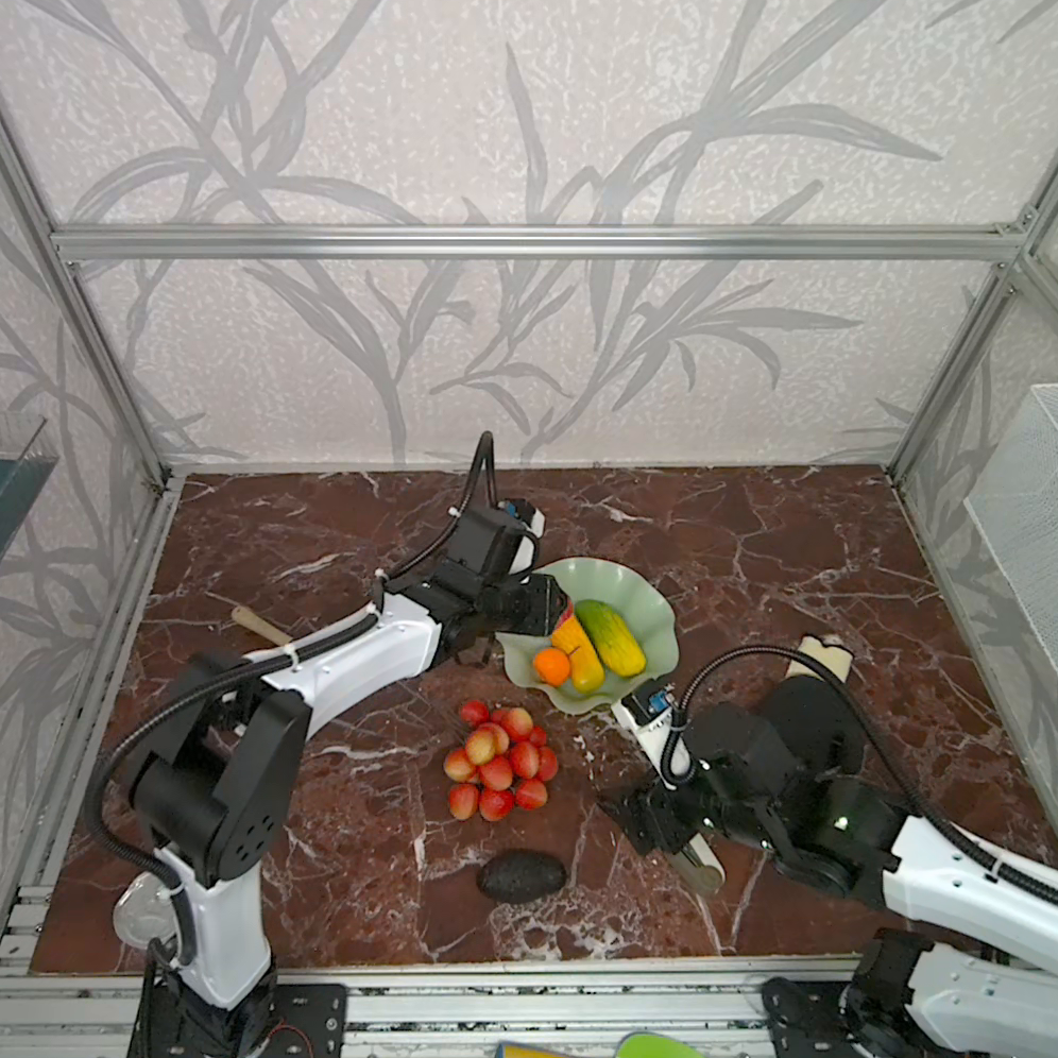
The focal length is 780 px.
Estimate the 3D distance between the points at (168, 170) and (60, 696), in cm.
67.4
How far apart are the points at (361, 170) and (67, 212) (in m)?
0.361
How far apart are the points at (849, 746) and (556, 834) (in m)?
0.369
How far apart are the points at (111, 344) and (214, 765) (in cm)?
77.8
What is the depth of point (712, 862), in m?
0.839
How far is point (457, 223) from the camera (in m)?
0.966
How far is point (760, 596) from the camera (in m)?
1.089
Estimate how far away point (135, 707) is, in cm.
97.6
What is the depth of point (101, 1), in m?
0.779
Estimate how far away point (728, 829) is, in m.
0.655
